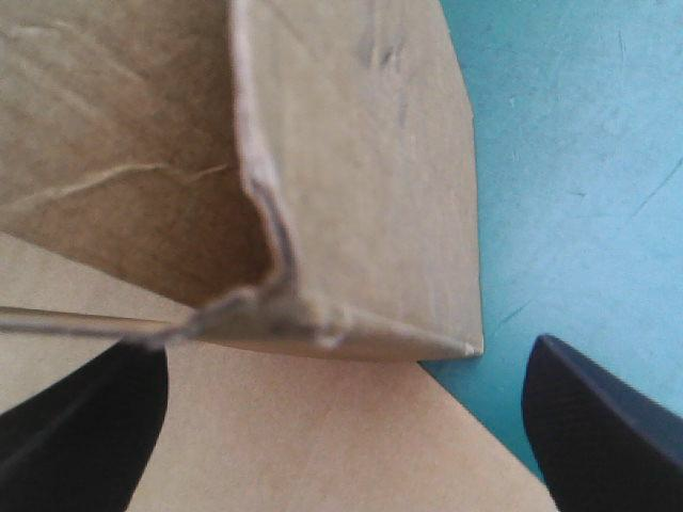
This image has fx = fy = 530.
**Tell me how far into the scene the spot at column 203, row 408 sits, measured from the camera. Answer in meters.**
around 0.238 meters

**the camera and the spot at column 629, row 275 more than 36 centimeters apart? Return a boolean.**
false

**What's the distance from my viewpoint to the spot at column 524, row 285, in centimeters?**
around 20.8 centimeters

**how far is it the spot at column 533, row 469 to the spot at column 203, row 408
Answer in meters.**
around 0.139 meters

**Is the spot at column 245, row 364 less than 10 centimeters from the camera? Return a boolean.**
false

